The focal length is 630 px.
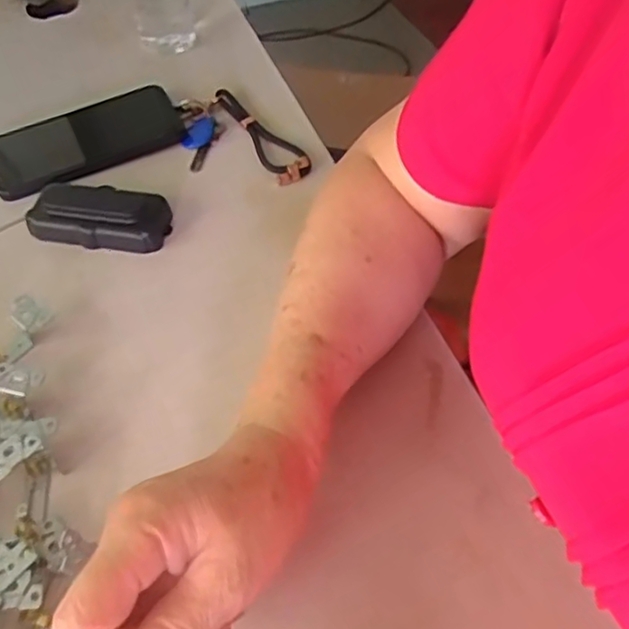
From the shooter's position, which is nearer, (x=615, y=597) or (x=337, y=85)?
(x=615, y=597)

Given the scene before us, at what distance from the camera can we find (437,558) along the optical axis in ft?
1.137

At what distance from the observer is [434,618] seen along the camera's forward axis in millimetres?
330

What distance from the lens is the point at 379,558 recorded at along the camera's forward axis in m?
0.341

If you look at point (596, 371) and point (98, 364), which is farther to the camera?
point (98, 364)

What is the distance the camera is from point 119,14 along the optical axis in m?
0.691

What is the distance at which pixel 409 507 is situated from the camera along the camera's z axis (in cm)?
35.9

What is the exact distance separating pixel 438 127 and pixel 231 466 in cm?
21.4

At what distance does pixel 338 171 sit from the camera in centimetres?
42.9

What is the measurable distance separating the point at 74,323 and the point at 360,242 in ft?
0.686

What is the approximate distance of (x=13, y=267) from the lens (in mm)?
472

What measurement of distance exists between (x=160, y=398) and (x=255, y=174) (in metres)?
0.220

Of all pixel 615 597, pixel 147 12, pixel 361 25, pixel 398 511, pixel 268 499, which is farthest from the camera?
pixel 361 25

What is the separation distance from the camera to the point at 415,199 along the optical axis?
400 millimetres

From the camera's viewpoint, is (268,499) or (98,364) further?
(98,364)

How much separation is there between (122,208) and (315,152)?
169mm

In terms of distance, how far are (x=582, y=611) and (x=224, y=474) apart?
203 millimetres

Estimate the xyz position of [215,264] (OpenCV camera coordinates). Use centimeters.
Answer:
(-7.4, -3.7, 46.7)

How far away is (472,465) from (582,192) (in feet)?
0.600

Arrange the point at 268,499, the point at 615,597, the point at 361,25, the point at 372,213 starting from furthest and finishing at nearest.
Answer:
the point at 361,25
the point at 372,213
the point at 268,499
the point at 615,597

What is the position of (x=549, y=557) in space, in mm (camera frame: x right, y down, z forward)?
(125, 130, 351)

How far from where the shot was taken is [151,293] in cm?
45.2

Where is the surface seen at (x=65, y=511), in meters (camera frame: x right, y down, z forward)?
(-0.144, 0.115, 0.360)
